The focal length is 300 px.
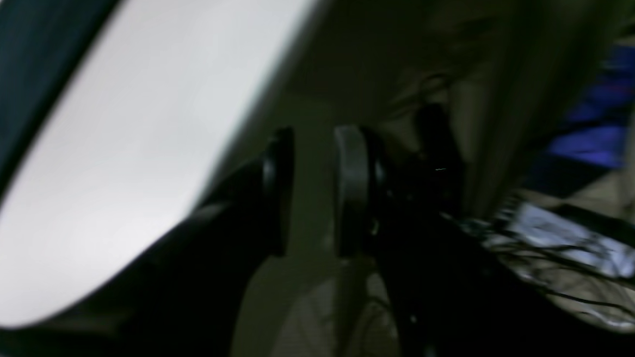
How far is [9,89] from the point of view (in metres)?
0.234

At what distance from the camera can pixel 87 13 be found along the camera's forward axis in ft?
0.683

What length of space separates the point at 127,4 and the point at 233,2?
9.8 centimetres

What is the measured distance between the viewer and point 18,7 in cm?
28.5

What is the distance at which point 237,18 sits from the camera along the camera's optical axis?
5.17 inches

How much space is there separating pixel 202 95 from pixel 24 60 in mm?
227

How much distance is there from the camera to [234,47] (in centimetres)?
12.6

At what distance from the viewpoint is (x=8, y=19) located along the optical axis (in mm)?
288

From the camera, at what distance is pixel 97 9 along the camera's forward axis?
0.202 meters

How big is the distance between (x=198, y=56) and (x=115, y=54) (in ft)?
0.245

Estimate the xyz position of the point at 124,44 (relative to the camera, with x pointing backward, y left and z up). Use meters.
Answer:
(-0.172, 0.112, 0.078)

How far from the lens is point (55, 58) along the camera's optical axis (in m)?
0.211

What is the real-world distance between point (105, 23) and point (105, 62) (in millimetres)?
36

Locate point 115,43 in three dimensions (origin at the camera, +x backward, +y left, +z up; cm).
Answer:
(-17.7, 12.1, 8.1)

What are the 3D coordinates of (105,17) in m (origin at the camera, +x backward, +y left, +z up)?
(-0.194, 0.140, 0.106)

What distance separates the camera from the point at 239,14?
5.17 inches

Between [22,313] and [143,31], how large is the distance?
0.520 feet
